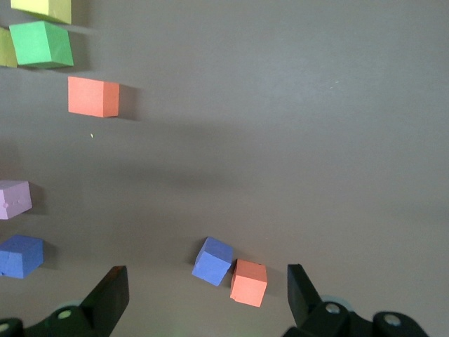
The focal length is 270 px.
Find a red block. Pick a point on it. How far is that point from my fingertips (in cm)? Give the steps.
Where the fingertips would meet: pixel (208, 268), depth: about 16.4 cm
Red block: pixel (92, 97), depth: about 45.1 cm
Forward = object depth - fingertip depth = 45.1 - 16.4 = 28.7 cm
Right of the fingertips: about -21.2 cm
Down from the fingertips: about -18.0 cm
Total distance = sqrt(forward^2 + right^2 + down^2) = sqrt(28.7^2 + (-21.2)^2 + (-18.0)^2) = 40.0 cm
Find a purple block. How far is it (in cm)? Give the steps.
Location: (15, 192)
Edges: (16, 180), (16, 215)
Apparent span = 215 - 180 = 35 px
Actual span: about 6.9 cm
Distance = focal length * actual span / apparent span = 270 * 6.9 / 35 = 53.2 cm
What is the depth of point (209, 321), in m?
0.621
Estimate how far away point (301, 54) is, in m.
0.472
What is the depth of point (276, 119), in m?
0.501
